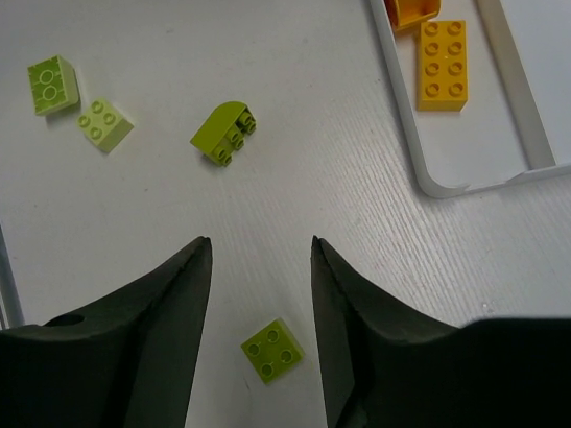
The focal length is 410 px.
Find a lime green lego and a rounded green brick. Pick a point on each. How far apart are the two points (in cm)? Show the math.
Lime green lego: at (275, 349), depth ~ 27.7 cm
Rounded green brick: at (222, 133), depth ~ 30.1 cm
Offset across the image ~ 15.5 cm
Depth offset = 30.1 - 27.7 = 2.4 cm
Straight-line distance = sqrt(offset across the image**2 + depth offset**2) = sqrt(15.5**2 + 2.4**2) = 15.7 cm
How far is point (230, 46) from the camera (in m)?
0.349
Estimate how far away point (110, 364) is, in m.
0.063
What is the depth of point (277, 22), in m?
0.346
